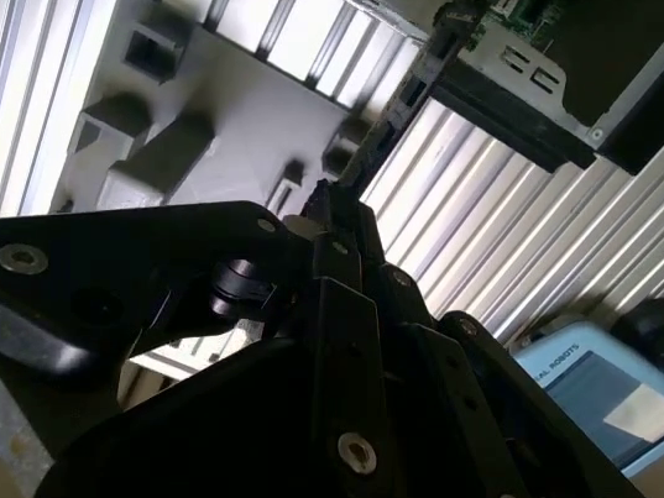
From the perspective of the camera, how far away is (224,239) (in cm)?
9.7

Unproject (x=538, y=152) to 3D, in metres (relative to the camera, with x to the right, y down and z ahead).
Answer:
(0.098, -0.046, 0.232)

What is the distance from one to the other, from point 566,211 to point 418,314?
339 millimetres

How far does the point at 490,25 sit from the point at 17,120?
34.3 centimetres

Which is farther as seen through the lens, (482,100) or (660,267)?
(660,267)

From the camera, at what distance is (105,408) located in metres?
0.067

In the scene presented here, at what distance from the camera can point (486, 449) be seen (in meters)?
0.072

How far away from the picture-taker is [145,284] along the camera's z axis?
78mm

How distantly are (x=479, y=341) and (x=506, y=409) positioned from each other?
1.6cm

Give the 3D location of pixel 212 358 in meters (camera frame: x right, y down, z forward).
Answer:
(-0.116, 0.106, 0.471)

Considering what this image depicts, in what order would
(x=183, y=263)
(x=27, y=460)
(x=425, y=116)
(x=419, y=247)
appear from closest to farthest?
(x=27, y=460), (x=183, y=263), (x=425, y=116), (x=419, y=247)

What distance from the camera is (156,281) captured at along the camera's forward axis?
8.3 cm

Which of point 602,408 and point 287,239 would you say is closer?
point 287,239

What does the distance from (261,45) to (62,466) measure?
328mm

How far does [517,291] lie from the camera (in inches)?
17.18

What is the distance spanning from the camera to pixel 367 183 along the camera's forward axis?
161 millimetres

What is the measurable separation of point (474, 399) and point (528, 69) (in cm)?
15.0

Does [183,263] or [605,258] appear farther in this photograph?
[605,258]

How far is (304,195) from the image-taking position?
38.3cm

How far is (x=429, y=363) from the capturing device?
8.8cm

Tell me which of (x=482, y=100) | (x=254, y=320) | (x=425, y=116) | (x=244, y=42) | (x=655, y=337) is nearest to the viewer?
(x=254, y=320)

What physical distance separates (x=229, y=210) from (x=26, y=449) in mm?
59

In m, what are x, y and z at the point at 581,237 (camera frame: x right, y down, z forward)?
(0.210, -0.009, 0.412)
